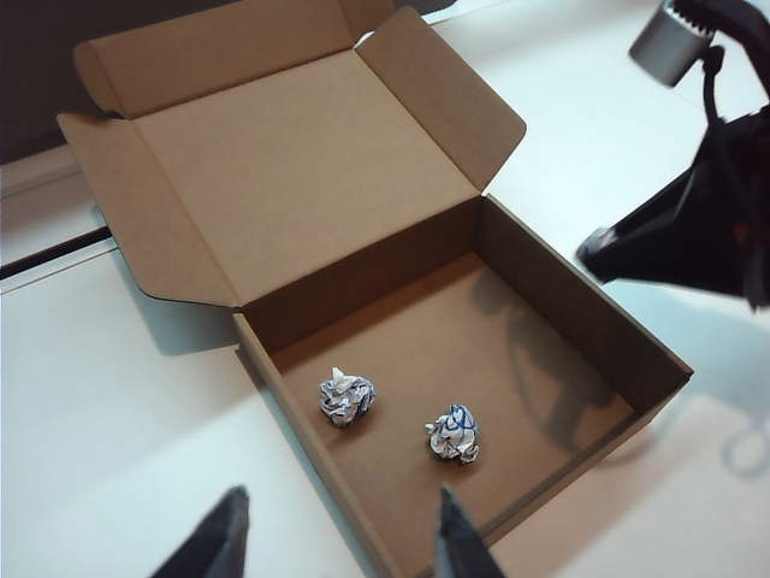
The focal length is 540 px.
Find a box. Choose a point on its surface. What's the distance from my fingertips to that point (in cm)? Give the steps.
Where the fingertips would meet: pixel (341, 509), depth ≈ 9.5 cm
Box: pixel (290, 175), depth ≈ 39.3 cm
Ahead = object depth - fingertip depth = 39.3 - 9.5 = 29.8 cm
Right of the fingertips ≈ -6.6 cm
Down from the fingertips ≈ -12.1 cm
Distance = √(ahead² + right² + down²) = √(29.8² + (-6.6)² + (-12.1)²) = 32.8 cm
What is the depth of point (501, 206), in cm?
39.7
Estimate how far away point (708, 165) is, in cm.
24.6
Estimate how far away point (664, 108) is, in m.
0.580
